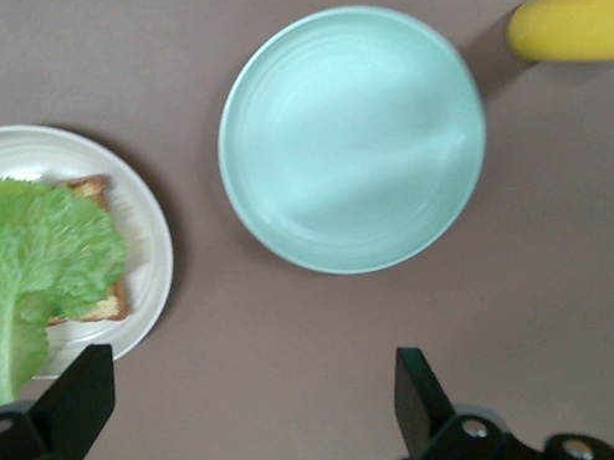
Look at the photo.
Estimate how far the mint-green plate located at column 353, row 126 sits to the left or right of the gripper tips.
Right 0.061 meters
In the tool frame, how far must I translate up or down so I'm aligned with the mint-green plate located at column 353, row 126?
Up 0.079 meters
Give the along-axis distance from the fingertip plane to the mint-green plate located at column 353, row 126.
0.224 meters
